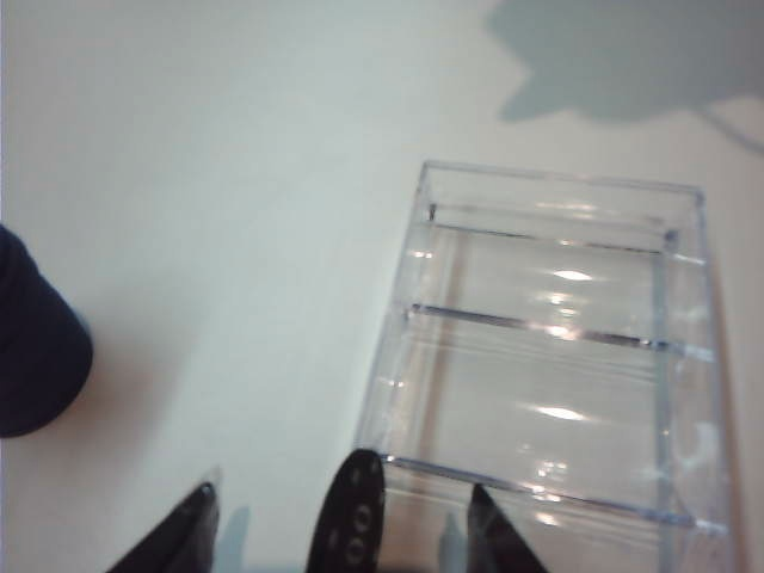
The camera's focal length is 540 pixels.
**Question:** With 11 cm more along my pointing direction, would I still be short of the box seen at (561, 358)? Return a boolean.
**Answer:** False

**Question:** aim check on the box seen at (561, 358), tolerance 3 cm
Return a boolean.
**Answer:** False

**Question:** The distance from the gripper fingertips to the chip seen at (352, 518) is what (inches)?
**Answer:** The fingertips are 0.4 in from the chip seen at (352, 518).

